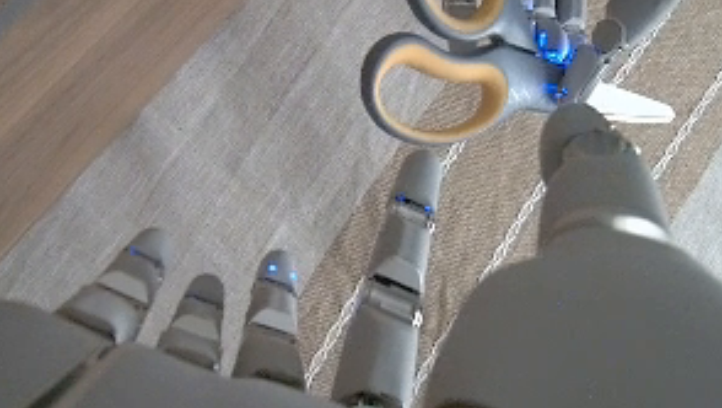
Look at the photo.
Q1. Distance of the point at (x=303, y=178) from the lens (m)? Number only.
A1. 0.602

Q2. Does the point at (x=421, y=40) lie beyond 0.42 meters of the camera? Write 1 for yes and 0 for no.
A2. 0

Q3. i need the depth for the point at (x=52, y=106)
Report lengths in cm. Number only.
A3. 41.9

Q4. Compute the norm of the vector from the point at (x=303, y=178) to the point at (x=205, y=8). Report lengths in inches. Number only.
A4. 7.2

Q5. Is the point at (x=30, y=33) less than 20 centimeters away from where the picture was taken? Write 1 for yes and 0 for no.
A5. 0

